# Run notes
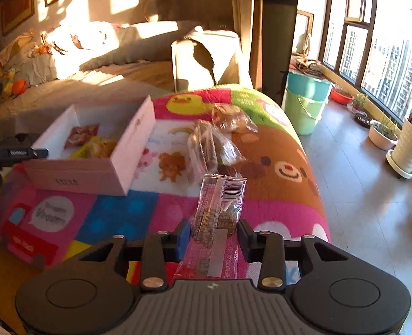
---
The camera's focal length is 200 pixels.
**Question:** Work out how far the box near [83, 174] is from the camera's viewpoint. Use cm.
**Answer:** 24.1 cm

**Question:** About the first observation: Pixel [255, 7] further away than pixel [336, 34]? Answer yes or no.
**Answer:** no

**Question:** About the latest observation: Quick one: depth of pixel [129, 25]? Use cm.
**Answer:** 118.7 cm

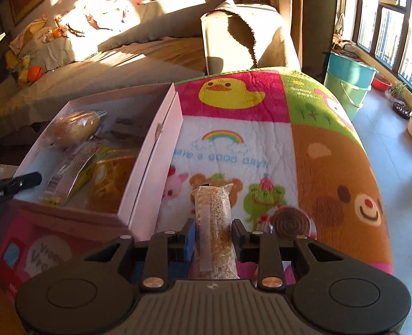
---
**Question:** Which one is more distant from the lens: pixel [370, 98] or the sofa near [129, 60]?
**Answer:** pixel [370, 98]

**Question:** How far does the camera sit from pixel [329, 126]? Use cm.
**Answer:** 27.1 cm

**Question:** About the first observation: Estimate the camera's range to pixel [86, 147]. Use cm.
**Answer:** 32.1 cm

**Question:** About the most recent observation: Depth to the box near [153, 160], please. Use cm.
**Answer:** 19.4 cm

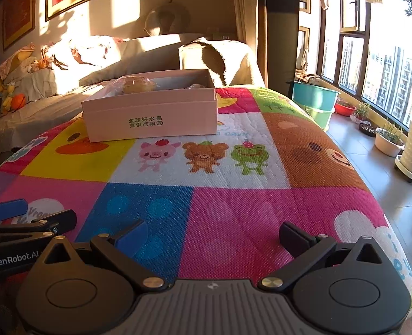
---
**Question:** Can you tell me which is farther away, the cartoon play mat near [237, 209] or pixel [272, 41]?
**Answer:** pixel [272, 41]

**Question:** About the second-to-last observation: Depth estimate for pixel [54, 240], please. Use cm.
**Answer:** 18.4 cm

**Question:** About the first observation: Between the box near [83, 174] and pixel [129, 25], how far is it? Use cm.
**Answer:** 151.2 cm

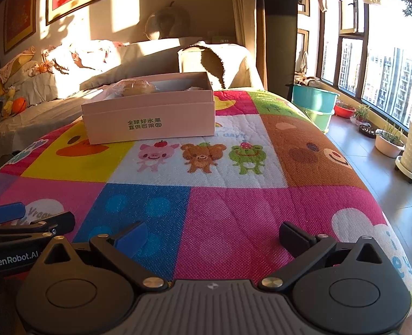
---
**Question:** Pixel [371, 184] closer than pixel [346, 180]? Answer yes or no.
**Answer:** no

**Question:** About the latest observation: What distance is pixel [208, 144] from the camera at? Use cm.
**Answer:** 26.4 cm

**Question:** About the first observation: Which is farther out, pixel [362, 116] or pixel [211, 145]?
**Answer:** pixel [362, 116]

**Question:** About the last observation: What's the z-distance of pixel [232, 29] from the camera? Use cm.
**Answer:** 114.9 cm

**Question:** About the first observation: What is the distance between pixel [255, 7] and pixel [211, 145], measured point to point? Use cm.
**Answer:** 92.8 cm

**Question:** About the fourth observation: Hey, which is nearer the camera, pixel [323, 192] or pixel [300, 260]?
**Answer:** pixel [300, 260]

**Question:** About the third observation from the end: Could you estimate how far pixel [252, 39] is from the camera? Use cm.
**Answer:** 49.6 cm

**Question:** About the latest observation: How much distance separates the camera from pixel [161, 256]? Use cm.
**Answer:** 13.2 cm

